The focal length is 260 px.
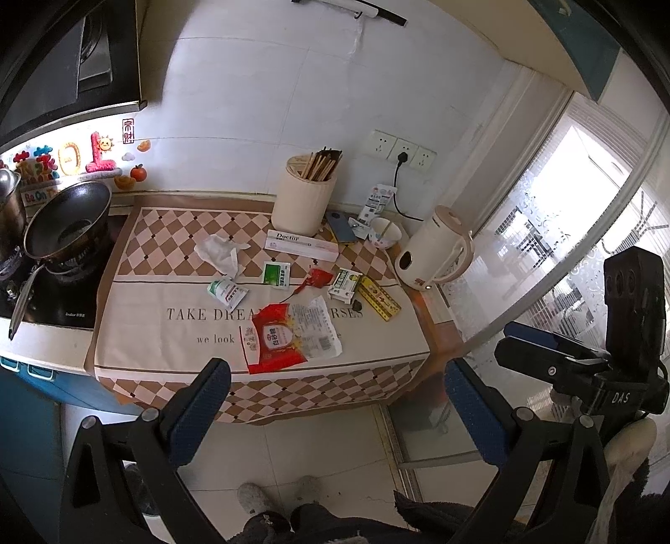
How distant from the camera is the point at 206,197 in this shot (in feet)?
2.23

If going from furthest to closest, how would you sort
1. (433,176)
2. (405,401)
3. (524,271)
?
(405,401)
(433,176)
(524,271)

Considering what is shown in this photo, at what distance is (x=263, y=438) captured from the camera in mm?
945

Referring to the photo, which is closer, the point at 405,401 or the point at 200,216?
the point at 200,216

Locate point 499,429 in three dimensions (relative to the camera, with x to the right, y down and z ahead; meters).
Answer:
(0.054, 0.049, 0.060)

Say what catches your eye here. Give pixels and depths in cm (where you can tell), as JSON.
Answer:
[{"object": "torn red-and-clear wrapper", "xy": [292, 337]}, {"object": "small white-green sachet", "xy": [227, 291], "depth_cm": 52.8}, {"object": "red scrap", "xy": [316, 279], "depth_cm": 63.7}, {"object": "kettle", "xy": [435, 253], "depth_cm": 65.7}, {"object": "crumpled tissue", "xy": [220, 253], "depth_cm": 59.9}, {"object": "cream chopstick holder", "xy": [303, 201], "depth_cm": 63.7}]

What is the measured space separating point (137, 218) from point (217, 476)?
3.433ft

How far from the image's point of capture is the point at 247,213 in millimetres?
735

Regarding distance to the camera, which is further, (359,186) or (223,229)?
(359,186)

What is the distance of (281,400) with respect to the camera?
0.57m

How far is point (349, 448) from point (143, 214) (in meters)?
1.29

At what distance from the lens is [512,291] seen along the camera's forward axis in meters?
0.65

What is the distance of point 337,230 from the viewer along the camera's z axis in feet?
2.60

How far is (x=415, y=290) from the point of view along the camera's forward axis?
0.76 meters

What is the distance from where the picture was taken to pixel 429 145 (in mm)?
717

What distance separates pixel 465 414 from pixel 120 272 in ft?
2.29

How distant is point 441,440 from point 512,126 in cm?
120.2

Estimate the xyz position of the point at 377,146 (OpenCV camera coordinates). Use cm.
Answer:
(12.7, -41.7, 69.6)
